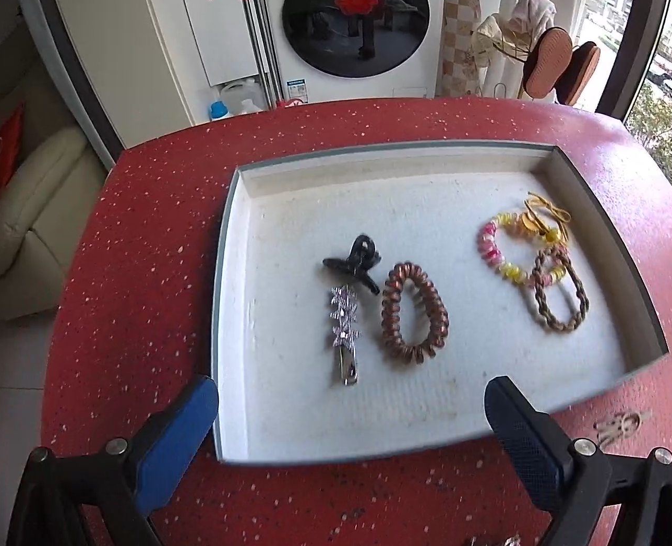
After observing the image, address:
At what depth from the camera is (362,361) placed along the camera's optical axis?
0.18 m

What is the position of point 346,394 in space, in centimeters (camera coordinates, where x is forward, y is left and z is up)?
(17.2, -0.5, -6.9)

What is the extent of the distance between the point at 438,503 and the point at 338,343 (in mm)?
111

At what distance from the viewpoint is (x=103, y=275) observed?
0.801 ft

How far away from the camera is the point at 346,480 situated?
149 mm

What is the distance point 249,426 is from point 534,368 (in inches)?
6.92

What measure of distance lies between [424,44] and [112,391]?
4.178ft

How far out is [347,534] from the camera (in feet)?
0.43

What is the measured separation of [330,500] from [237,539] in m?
0.06

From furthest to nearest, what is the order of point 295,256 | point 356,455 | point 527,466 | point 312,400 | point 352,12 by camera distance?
point 352,12
point 295,256
point 312,400
point 356,455
point 527,466

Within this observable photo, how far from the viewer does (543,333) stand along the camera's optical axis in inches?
6.91

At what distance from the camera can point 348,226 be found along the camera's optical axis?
234 mm

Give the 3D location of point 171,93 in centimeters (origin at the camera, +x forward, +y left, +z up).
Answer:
(71.8, 46.7, 50.6)

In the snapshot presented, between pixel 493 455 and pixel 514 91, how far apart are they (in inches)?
49.00

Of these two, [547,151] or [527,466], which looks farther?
[547,151]

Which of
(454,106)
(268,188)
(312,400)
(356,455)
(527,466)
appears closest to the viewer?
(527,466)

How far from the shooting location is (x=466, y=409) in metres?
0.16

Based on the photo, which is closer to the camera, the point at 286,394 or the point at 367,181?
the point at 286,394

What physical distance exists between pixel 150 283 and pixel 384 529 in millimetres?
242

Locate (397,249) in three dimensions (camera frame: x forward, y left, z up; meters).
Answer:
(0.219, -0.042, 0.016)

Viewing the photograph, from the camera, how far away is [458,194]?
0.799 feet

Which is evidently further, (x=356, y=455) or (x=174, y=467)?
(x=356, y=455)

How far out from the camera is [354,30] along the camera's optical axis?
85.3 cm
